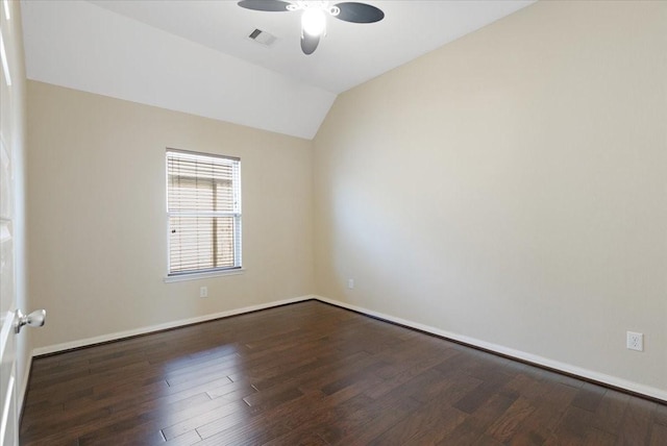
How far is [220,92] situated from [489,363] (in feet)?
12.7

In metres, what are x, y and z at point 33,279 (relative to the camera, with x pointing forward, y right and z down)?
(2.83, -2.61, 0.50)

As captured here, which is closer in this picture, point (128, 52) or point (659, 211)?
point (659, 211)

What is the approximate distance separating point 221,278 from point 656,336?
158 inches

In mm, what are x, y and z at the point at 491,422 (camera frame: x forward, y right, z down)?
(1939, 943, 1192)

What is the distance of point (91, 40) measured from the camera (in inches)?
110

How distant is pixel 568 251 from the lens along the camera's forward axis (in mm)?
2537

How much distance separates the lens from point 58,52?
9.10 ft

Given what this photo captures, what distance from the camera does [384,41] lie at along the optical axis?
3186 mm

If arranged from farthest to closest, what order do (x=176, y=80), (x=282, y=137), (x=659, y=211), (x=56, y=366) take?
(x=282, y=137) → (x=176, y=80) → (x=56, y=366) → (x=659, y=211)

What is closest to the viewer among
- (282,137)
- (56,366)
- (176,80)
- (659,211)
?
(659,211)

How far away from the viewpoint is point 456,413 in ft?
6.68

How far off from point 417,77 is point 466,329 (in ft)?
8.80

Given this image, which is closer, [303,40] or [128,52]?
[303,40]

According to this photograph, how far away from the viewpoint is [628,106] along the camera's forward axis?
2258 mm

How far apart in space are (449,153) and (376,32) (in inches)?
53.1

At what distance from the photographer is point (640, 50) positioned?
221cm

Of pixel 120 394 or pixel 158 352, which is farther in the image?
pixel 158 352

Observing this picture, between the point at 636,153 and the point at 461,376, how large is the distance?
79.3 inches

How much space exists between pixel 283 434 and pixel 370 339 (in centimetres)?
160

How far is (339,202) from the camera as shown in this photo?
4562 millimetres

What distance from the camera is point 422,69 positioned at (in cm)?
349

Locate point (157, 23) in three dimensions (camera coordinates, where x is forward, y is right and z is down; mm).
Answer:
(2865, -1550, -1761)
